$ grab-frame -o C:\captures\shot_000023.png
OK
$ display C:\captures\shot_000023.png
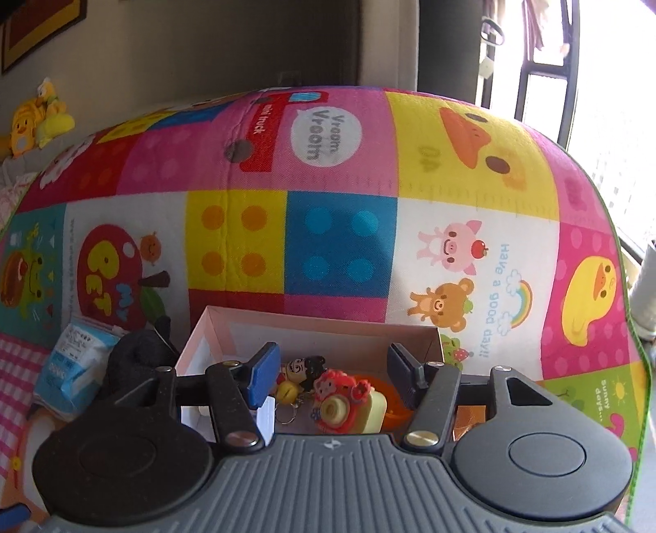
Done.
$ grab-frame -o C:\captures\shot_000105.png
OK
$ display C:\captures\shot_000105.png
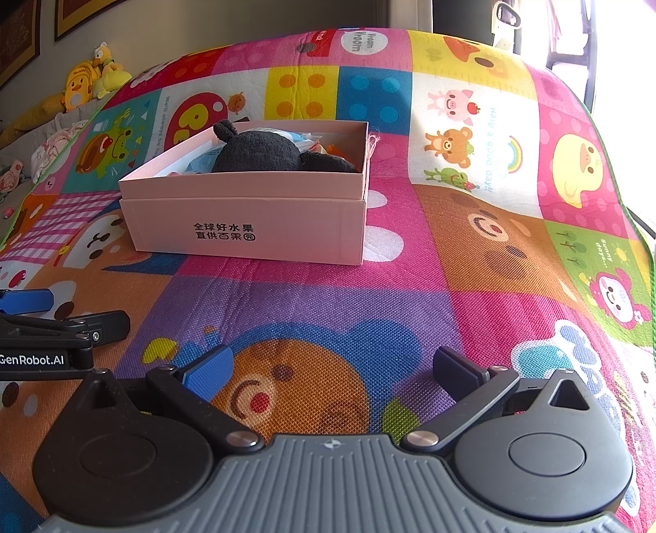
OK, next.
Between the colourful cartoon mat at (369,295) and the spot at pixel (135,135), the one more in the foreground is the colourful cartoon mat at (369,295).
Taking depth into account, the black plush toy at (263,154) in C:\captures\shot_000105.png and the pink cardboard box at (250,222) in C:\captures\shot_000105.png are 5.2 centimetres apart.
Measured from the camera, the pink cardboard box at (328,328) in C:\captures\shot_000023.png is 24.4 centimetres away.
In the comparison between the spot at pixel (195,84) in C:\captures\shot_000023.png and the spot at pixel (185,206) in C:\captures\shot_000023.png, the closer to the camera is the spot at pixel (185,206) in C:\captures\shot_000023.png.
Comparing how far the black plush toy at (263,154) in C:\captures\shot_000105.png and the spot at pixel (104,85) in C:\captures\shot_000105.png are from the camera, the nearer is the black plush toy at (263,154) in C:\captures\shot_000105.png.
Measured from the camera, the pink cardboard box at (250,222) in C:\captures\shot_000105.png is 20.4 centimetres away.
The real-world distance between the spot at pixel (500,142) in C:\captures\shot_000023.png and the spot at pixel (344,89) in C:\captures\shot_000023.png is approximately 20.1 centimetres.
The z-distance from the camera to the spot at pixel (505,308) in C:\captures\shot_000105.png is 18.3 centimetres.
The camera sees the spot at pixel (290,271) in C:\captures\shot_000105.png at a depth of 21.5 centimetres.
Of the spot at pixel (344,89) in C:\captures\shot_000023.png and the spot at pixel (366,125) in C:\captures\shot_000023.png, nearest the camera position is the spot at pixel (366,125) in C:\captures\shot_000023.png.
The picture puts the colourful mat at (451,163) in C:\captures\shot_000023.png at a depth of 27.5 centimetres.
